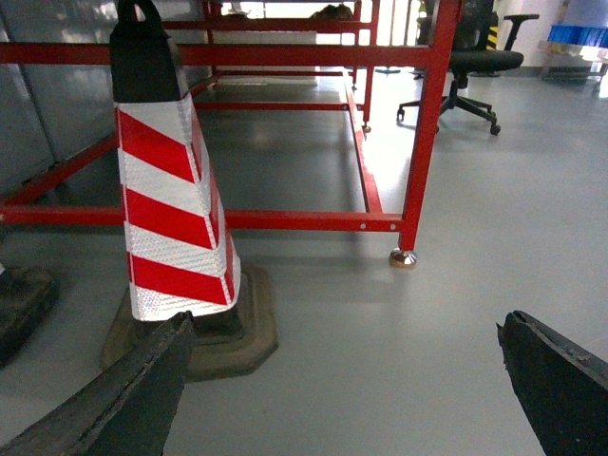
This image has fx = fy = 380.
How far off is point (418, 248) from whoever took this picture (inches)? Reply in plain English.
Somewhere near 47.1 inches.

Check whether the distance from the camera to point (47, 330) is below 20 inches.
No.

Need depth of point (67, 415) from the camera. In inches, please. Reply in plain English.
Depth: 2.7 inches.

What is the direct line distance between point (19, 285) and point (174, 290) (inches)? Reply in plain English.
About 18.4 inches, straight-line.

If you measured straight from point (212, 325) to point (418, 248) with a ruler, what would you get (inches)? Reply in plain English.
Looks like 27.2 inches.

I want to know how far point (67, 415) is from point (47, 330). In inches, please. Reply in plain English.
I'd say 40.0 inches.

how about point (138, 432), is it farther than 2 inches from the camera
Yes.

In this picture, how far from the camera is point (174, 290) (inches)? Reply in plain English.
Somewhere near 29.5 inches.

